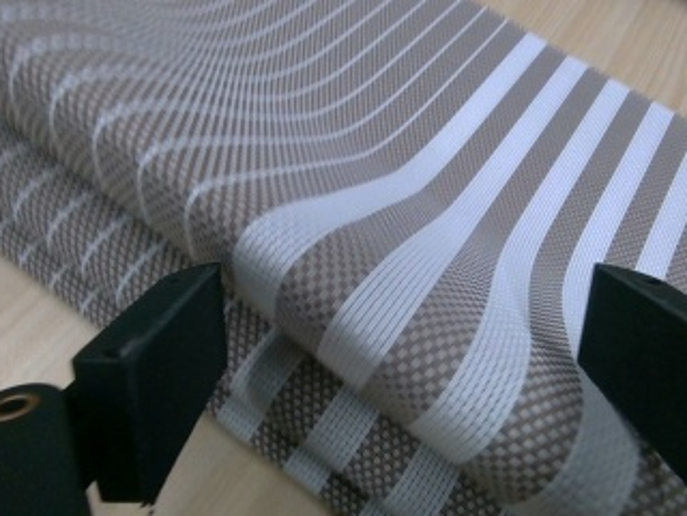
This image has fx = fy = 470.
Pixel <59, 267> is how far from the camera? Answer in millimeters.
142mm
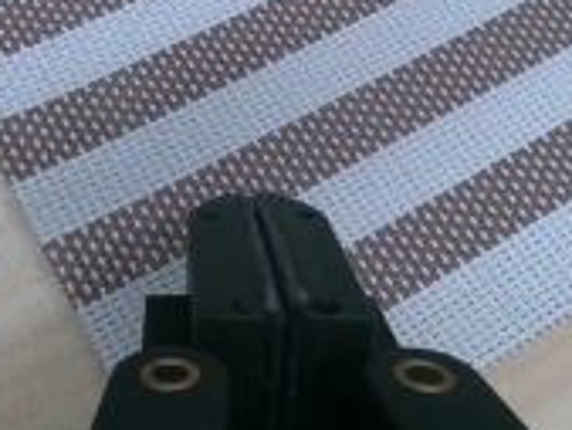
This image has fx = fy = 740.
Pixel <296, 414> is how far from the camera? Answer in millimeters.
73mm
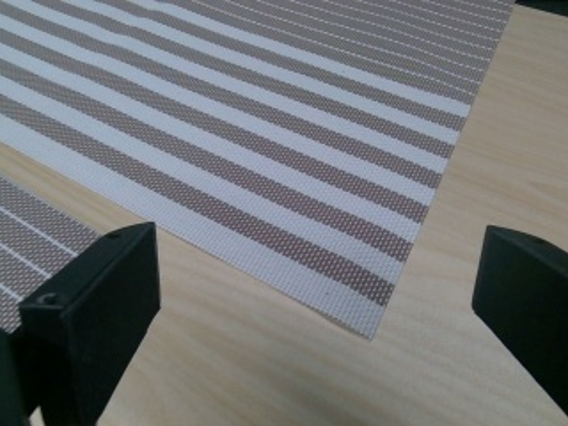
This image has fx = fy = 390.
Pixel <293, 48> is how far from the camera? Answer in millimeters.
251mm
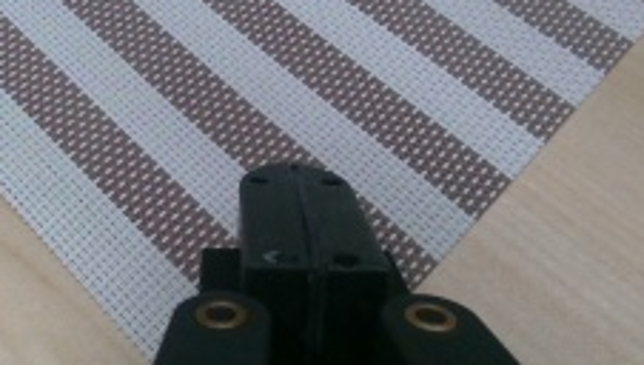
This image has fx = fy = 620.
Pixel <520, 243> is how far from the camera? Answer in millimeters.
122mm
